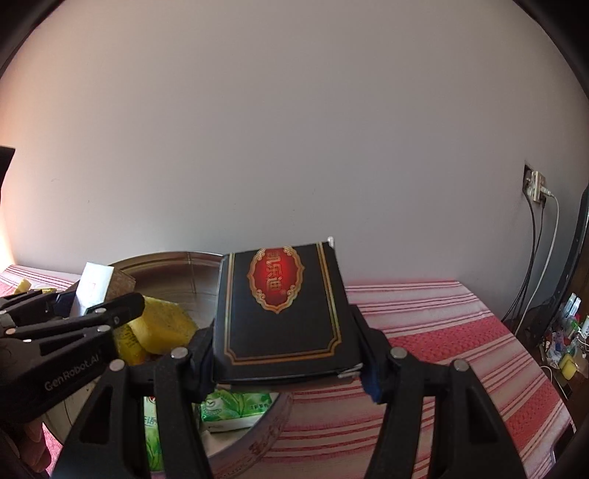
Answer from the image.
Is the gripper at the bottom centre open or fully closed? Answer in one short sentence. It is partly open, with its jaws apart.
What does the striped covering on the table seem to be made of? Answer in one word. Fabric
distance from the striped cloth located at (460, 332) to the plain pale wall located at (295, 129), in inches? 13.6
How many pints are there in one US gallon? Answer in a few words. Eight pints
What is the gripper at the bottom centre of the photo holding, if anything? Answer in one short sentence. It is holding a black box with a red and gold emblem.
I'm trying to tell which is farther from the camera, the black box located at (280, 313) or the striped cloth located at (460, 332). striped cloth
Is the spot at pixel (449, 249) less than 28 inches out from the lens? True or false? true
How far is the plain pale wall located at (295, 129) from where the picture was taken, in inches? 9.7
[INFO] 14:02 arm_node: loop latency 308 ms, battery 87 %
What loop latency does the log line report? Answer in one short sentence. The log line reports a loop latency of 308 ms.
